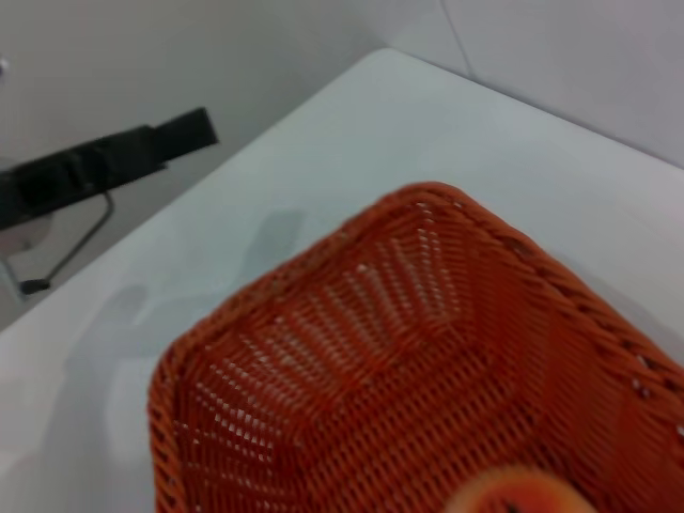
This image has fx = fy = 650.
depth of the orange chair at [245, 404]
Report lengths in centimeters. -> This photo doesn't show any orange chair.
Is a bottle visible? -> no
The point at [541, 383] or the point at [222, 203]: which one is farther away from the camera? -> the point at [222, 203]
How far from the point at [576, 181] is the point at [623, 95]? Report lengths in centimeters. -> 7.7 cm
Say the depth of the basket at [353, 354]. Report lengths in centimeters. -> 51.1 cm
